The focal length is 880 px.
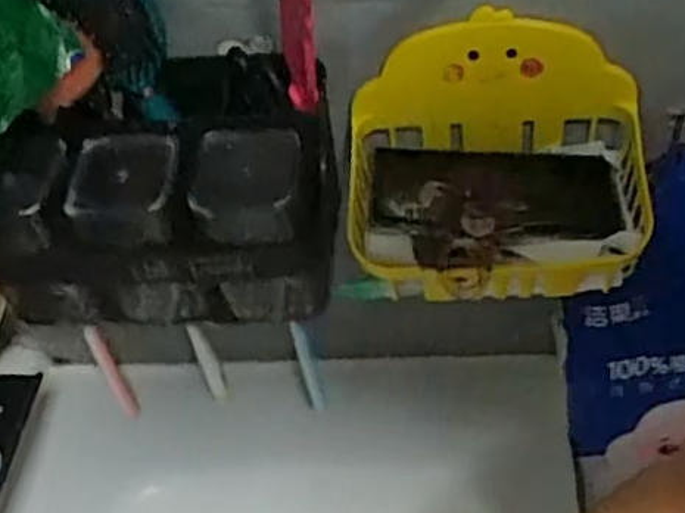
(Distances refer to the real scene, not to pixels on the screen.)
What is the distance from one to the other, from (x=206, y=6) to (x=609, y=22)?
253 mm

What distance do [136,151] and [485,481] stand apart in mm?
385

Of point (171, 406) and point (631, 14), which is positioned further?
point (171, 406)

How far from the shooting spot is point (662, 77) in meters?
0.572

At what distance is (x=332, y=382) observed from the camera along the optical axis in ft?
2.554

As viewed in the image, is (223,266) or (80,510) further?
(80,510)

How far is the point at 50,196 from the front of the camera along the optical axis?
517mm

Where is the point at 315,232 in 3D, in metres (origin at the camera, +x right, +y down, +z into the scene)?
(-0.016, -0.014, 0.524)

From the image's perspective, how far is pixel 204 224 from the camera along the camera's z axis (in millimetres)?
509

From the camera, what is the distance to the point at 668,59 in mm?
565

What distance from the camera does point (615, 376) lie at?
0.668m

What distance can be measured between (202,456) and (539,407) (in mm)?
283

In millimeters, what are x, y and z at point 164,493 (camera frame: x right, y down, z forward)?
(-144, 191, 729)

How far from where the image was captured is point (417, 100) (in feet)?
1.921

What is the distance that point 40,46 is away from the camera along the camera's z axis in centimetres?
47.8

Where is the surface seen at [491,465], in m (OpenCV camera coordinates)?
(0.121, 0.169, 0.716)

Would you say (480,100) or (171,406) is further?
(171,406)

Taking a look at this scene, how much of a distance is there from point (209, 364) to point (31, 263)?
16.8cm

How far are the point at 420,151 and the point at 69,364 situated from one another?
409 mm

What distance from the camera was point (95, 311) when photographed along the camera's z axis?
1.907ft

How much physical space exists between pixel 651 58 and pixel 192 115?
0.980 feet
